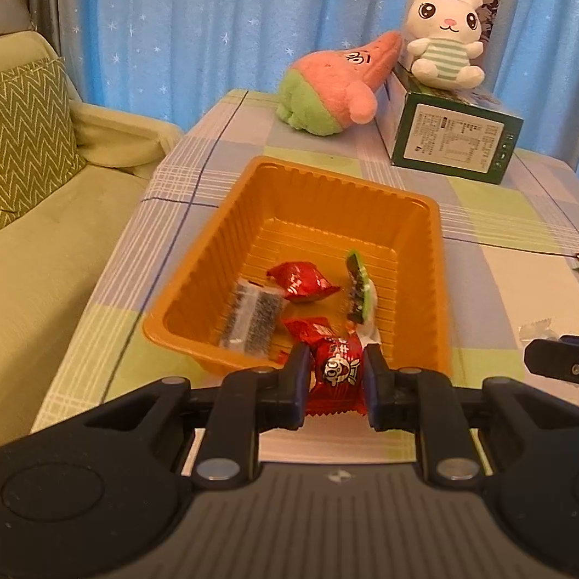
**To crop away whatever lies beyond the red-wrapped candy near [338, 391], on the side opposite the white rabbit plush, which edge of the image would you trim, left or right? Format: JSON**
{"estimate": "left"}

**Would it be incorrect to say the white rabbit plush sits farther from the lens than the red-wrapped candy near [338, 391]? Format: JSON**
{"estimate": "no"}

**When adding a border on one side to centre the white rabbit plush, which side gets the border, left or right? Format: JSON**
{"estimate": "right"}

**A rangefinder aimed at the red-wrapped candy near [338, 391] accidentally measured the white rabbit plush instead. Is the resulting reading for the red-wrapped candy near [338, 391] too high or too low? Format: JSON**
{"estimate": "too high"}

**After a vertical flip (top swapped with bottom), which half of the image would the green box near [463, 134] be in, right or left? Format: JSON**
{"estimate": "right"}

